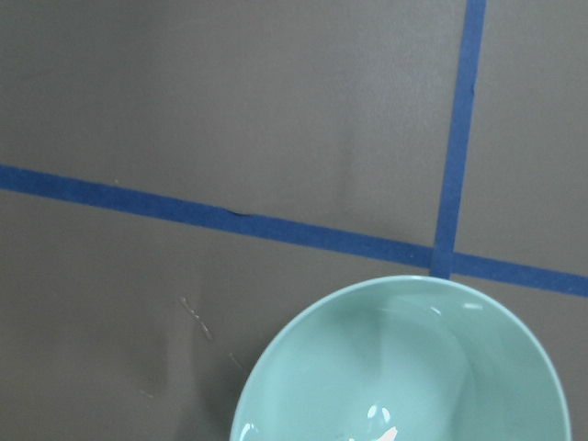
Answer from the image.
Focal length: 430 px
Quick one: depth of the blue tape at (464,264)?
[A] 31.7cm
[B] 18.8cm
B
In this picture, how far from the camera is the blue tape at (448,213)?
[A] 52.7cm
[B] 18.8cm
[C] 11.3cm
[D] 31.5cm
B
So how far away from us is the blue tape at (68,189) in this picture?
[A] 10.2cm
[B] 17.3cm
B
